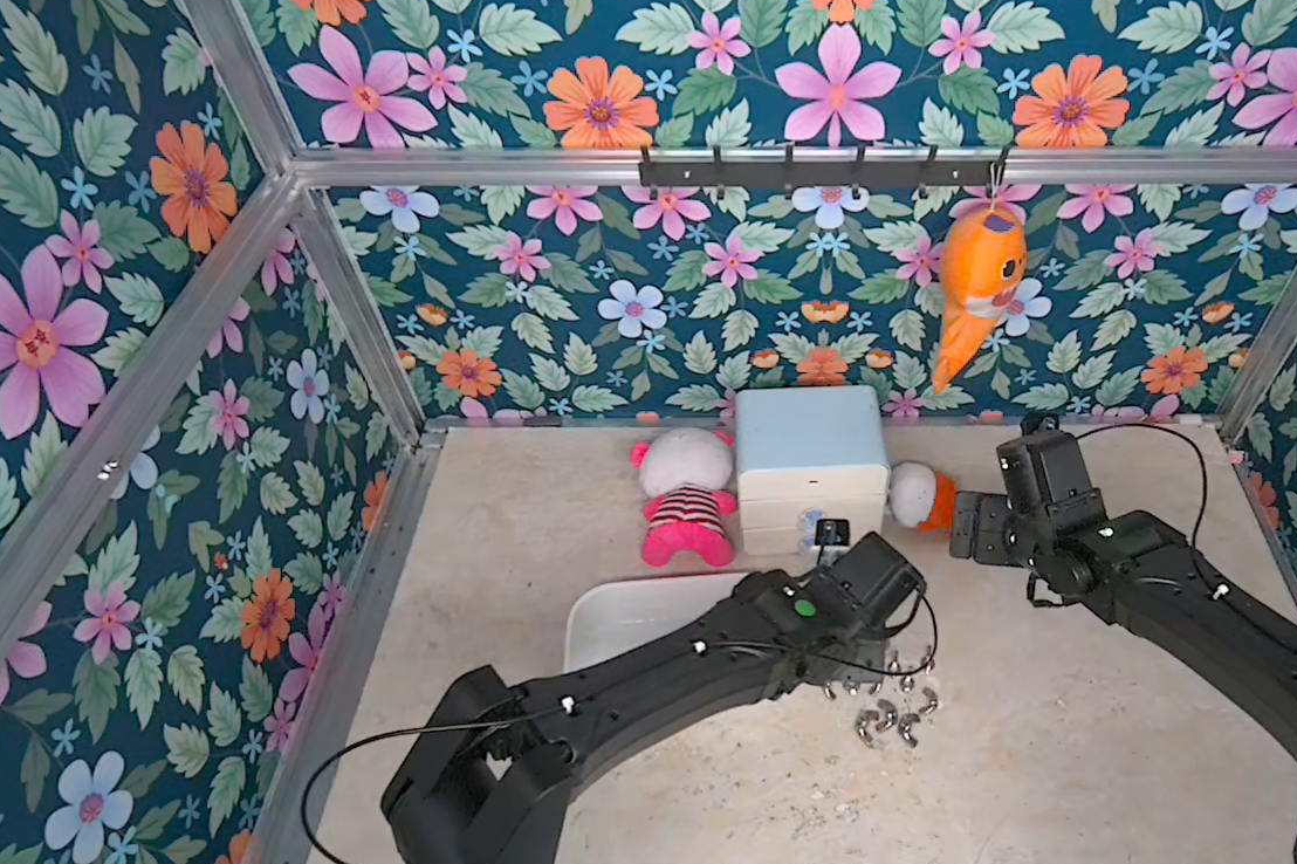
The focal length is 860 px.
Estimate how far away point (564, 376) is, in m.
1.207
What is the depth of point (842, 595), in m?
0.658
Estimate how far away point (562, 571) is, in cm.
105.1
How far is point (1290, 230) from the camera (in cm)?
103.8
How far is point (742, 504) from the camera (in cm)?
99.9
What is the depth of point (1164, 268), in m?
1.081
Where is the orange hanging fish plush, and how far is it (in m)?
(986, 240), 0.935 m
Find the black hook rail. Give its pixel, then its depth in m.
(931, 175), 0.934 m
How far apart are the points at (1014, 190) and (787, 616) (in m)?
0.650
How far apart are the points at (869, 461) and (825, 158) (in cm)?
34.2
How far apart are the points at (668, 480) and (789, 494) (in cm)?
18.1
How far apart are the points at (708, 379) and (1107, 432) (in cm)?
60.4
